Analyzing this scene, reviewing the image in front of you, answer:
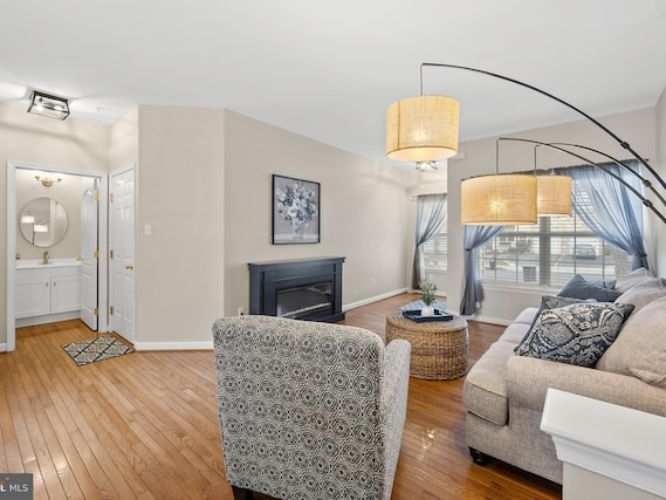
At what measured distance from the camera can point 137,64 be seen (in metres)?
2.79

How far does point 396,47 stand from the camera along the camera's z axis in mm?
2541

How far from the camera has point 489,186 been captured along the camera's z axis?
7.77 feet

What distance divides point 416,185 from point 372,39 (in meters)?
4.89

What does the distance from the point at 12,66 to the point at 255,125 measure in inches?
85.7

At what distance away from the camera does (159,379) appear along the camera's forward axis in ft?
9.45

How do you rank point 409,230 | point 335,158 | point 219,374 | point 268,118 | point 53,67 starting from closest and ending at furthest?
point 219,374, point 53,67, point 268,118, point 335,158, point 409,230

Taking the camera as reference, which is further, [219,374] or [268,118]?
[268,118]

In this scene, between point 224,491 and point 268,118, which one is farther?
point 268,118

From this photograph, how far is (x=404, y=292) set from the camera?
7184 millimetres

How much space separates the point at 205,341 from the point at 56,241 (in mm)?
3136

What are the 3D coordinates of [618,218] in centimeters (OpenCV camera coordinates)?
(326, -36, 388)

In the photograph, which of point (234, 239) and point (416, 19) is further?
point (234, 239)

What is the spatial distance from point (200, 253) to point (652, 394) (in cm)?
364

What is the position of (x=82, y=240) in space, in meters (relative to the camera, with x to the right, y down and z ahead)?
(-3.54, -0.13, 4.65)

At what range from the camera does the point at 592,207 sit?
13.3ft

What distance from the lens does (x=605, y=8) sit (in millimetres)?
2144

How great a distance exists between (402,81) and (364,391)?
111 inches

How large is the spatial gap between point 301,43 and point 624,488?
2.84 meters

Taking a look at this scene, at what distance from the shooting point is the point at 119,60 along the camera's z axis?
2716mm

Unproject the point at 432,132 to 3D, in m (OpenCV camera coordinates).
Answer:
(0.52, -0.61, 1.76)

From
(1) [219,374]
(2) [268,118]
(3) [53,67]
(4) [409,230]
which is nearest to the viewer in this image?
(1) [219,374]

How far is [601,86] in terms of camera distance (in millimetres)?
3201
